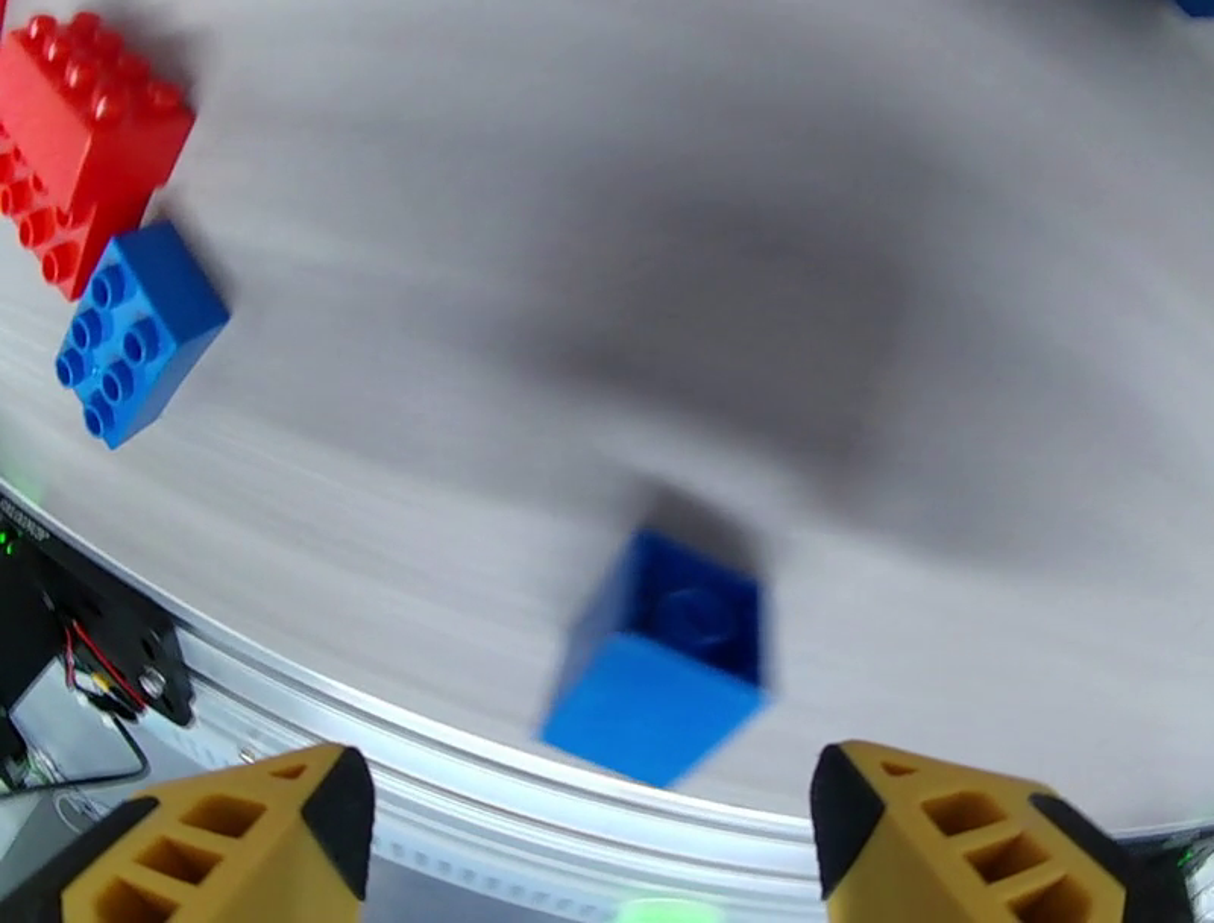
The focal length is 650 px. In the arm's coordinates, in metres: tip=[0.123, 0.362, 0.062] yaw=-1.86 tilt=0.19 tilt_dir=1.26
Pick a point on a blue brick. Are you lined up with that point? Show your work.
Blue brick: at (660, 661)
Going straight down, the gripper lands at: (637, 697)
Error right in the picture ≈ 0.003 m
Error up in the picture ≈ 0.010 m
Picture right, in the arm's axes = (cos(yaw), sin(yaw)) = (cos(-1.86), sin(-1.86)) = (-0.285, -0.958)
Picture up, in the arm's axes = (-sin(yaw), cos(yaw)) = (0.958, -0.285)
Move = error right × picture right + error up × picture up = 0.003 × (-0.285, -0.958) + 0.010 × (0.958, -0.285) = (0.009, -0.006) m
Target = tip + move = (0.123, 0.362) + (0.009, -0.006) = (0.132, 0.356) m
Distance to move = √(0.009² + (-0.006)²) = 0.011 m
Lined up (within 0.02 m)? 0.011 < 0.02, so yes
